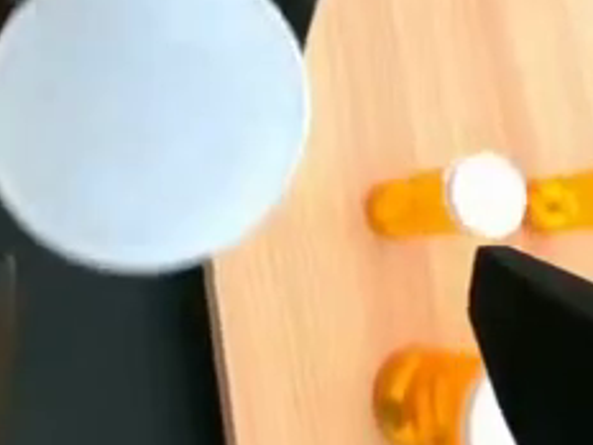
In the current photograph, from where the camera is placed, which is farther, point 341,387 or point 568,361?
point 341,387

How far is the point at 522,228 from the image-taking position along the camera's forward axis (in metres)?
0.353

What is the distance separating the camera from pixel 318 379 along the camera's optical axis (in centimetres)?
31.3

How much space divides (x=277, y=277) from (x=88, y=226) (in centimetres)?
20.0

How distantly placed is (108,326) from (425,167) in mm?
140

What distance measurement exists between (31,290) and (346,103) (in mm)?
142

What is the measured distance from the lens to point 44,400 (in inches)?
12.38

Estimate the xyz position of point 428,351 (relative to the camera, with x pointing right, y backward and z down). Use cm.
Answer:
(4.7, -32.6, 4.7)

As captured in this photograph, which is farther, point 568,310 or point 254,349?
point 254,349

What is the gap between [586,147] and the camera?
1.212ft

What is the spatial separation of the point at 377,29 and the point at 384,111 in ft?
0.109

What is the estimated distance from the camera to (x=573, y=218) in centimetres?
33.5

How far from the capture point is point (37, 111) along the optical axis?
4.09 inches

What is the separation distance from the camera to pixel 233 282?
0.303m

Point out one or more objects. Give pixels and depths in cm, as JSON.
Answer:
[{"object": "shelf", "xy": [336, 185], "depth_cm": 32.2}]

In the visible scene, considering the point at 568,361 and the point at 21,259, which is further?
the point at 21,259

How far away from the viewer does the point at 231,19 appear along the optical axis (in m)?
0.106

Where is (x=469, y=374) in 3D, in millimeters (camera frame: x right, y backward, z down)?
(58, -307, 52)
